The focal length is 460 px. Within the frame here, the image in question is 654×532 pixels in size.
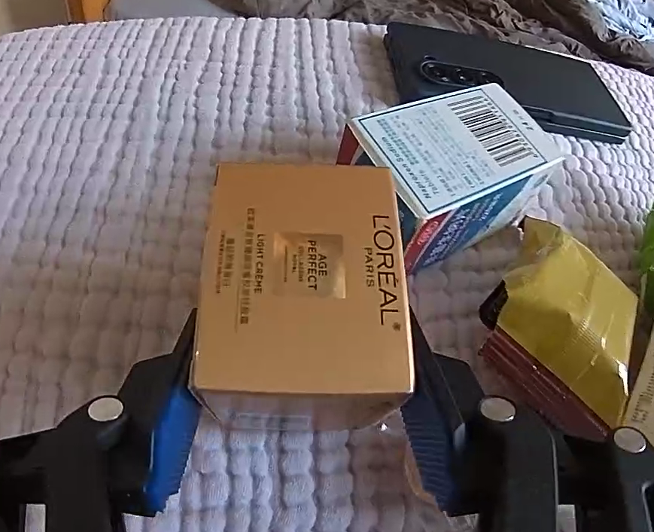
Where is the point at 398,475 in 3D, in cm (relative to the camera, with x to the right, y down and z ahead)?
(2.3, 6.7, 13.6)

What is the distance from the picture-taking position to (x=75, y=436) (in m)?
0.068

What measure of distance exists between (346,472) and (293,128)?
0.465 feet

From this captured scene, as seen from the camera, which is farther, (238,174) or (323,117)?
(323,117)

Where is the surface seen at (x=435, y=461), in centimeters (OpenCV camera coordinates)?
(2.0, 3.6, 7.9)

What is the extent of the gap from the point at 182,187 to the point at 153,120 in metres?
0.041

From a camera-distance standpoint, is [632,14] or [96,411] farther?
[632,14]

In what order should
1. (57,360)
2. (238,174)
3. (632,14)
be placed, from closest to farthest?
(238,174) < (57,360) < (632,14)

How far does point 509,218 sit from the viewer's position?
177 millimetres

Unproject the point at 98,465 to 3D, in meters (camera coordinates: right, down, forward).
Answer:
(-0.036, 0.033, 0.063)

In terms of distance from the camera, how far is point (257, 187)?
4.07 inches

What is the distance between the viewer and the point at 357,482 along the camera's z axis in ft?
0.437

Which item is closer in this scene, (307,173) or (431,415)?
(431,415)

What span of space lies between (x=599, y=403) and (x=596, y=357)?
0.014 m

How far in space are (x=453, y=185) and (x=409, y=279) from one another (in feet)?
0.147

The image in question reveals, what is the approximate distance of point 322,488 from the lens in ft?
0.429

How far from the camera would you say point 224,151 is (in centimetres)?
18.6

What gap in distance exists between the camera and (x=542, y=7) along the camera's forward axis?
101.3 cm

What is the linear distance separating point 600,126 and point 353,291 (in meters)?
0.220

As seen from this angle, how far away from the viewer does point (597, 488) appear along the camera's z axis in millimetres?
66

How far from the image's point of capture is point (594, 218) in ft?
0.663

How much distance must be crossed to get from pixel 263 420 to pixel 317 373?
0.035 metres

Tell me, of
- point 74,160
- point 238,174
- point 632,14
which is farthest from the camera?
point 632,14
